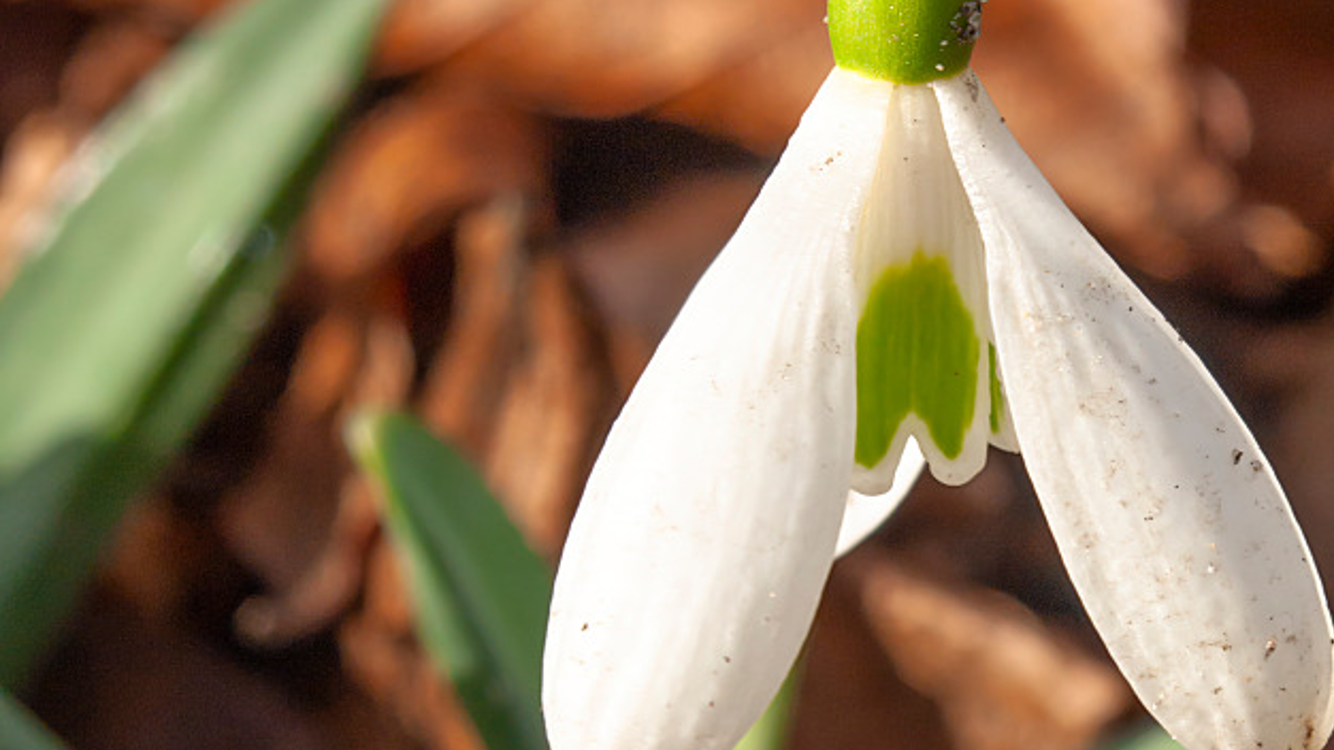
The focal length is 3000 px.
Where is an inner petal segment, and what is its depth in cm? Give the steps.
Position in the image: (919, 307)
Endpoints: (915, 86), (945, 482)
Span in the image = √((945 - 915)² + (482 - 86)²) = 397 px
Physical span ≈ 1.1 cm
Distance = focal length × physical span / span in the image = 3000 × 1.1 / 397 = 8.3 cm
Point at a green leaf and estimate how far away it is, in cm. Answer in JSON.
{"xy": [495, 657], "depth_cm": 11.6}
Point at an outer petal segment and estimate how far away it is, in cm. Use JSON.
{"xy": [721, 484], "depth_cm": 7.9}
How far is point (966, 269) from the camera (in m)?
0.083
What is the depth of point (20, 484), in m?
0.124
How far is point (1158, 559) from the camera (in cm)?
7.9
